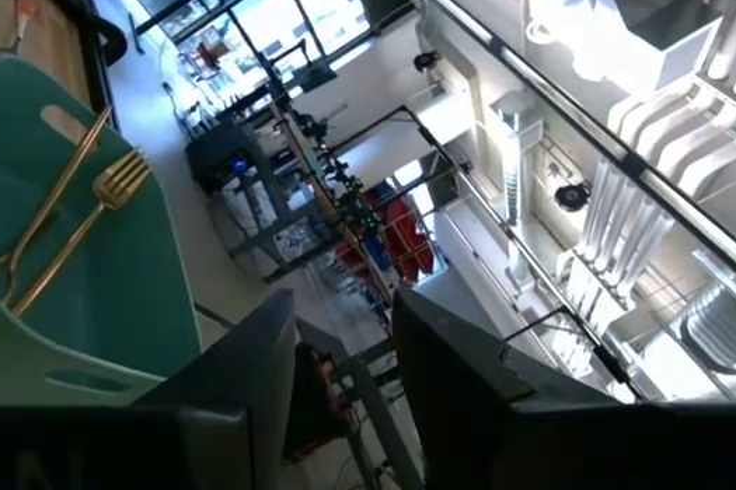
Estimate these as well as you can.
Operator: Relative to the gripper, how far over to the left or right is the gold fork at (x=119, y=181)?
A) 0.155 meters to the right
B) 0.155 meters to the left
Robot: B
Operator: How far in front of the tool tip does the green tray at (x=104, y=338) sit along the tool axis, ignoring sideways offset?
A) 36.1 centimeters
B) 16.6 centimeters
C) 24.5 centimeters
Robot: B
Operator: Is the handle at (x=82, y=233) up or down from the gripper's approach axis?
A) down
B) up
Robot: A
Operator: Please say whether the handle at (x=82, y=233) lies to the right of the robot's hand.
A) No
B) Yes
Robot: A
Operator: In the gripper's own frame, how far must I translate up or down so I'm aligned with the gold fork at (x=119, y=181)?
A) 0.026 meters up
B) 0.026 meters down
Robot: B
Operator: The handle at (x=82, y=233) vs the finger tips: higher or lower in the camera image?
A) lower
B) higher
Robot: B
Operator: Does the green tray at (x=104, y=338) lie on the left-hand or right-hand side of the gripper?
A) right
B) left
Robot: B
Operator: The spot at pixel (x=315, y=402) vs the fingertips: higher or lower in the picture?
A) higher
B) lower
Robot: B
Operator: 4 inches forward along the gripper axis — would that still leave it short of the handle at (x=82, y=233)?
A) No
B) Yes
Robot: B
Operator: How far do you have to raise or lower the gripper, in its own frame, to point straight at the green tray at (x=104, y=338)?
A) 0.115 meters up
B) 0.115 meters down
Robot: B
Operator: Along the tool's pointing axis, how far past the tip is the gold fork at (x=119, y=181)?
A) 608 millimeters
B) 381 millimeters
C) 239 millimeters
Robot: C
